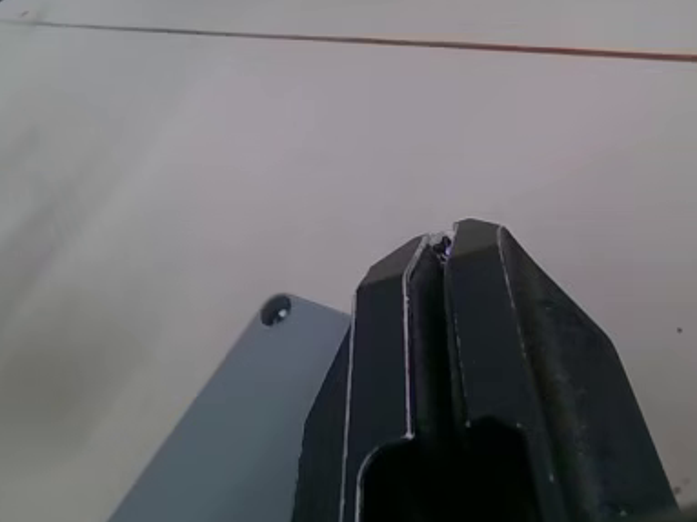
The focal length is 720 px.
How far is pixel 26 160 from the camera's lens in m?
0.385

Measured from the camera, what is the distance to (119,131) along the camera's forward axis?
14.04 inches

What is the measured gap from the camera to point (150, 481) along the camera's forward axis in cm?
13.0

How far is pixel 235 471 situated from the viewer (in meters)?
0.122

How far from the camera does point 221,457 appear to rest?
125mm

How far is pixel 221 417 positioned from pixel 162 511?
18 mm

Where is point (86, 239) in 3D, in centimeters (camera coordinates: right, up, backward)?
(-11.0, 1.0, -31.1)

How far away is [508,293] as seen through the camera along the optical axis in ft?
0.236

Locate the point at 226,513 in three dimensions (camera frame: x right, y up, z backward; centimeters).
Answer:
(-1.9, -3.9, -11.7)

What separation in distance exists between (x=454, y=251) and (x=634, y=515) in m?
0.034

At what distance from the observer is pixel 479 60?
255mm

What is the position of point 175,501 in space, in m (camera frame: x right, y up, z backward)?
(-0.028, -0.040, -0.124)

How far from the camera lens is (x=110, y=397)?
24.4cm

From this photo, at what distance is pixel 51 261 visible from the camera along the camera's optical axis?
31.3 cm

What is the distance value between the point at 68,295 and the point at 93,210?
4.7cm
